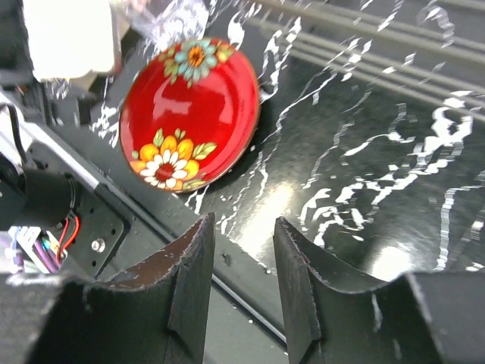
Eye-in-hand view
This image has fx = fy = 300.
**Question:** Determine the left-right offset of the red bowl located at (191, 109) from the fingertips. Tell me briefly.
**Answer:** Maybe 5.3cm left.

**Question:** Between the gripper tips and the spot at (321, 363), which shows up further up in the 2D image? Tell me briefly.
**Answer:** The gripper tips are further up in the 2D image.

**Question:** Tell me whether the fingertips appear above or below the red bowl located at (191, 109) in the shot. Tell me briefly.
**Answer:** In the shot, the fingertips are below the red bowl located at (191, 109).

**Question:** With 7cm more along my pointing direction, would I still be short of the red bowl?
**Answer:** Yes.

